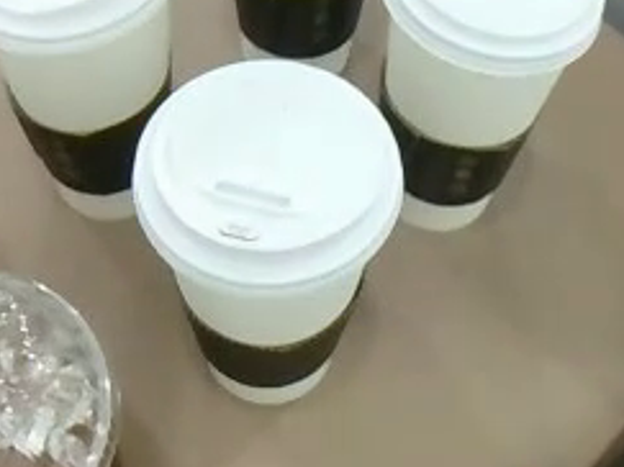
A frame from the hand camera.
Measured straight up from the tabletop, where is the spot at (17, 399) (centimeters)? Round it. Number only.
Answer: 16
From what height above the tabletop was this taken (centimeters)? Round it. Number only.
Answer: 42
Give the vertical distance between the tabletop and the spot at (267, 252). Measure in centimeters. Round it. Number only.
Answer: 17
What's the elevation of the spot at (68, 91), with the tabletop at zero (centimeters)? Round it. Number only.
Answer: 12
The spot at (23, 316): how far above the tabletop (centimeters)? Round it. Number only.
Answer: 16
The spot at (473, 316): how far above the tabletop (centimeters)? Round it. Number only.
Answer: 0
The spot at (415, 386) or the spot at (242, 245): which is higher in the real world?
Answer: spot at (242, 245)
